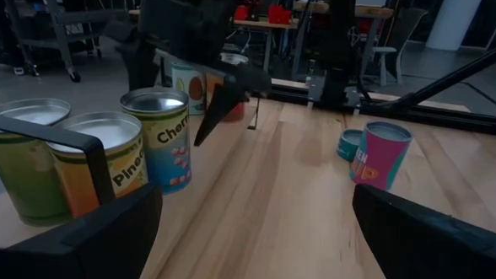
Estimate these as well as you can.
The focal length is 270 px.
Q1. Suppose a camera move to centre the orange can seen at 126,169 is too large. Which side of centre will the orange can seen at 126,169 end up on, right or left?
A1. right

Q2. If this image were mirrored top-to-bottom, would the green can seen at 26,157 then be to the right or left of the orange can seen at 126,169?
A2. left

